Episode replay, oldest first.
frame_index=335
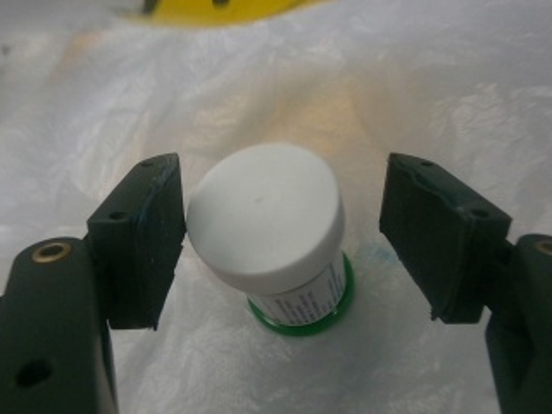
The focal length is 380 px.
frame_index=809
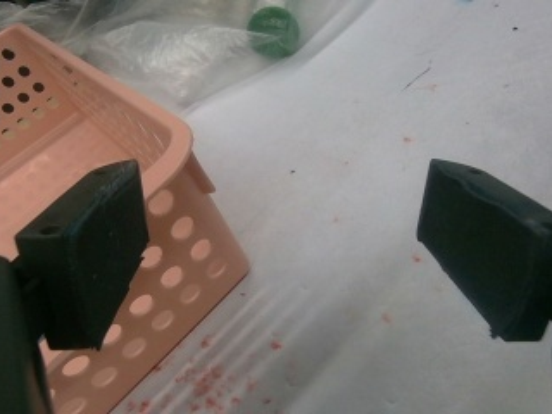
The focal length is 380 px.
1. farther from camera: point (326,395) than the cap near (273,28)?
Nope.
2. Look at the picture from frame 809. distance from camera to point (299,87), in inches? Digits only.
10.3
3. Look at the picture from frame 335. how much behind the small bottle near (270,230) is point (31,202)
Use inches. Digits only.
4.8
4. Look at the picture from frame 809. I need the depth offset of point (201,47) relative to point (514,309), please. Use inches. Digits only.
7.8
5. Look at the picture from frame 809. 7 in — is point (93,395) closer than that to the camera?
Yep.
